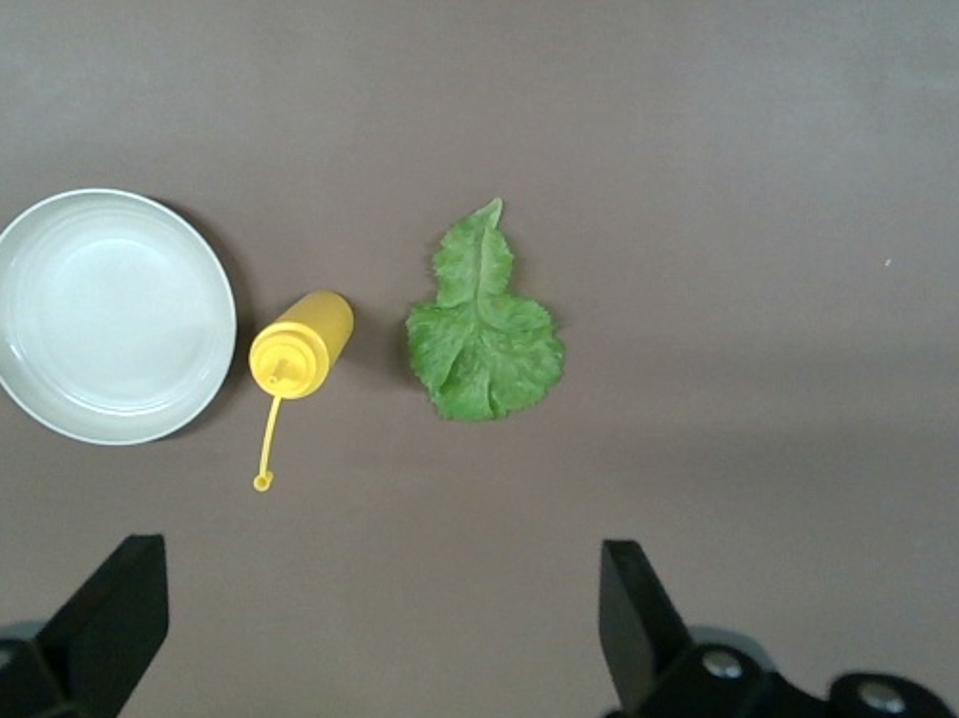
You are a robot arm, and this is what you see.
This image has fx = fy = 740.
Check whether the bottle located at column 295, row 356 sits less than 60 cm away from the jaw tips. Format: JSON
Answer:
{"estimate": true}
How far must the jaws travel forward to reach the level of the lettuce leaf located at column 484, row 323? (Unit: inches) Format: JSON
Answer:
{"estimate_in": 15.6}
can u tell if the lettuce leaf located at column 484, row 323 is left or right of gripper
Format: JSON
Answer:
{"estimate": "right"}
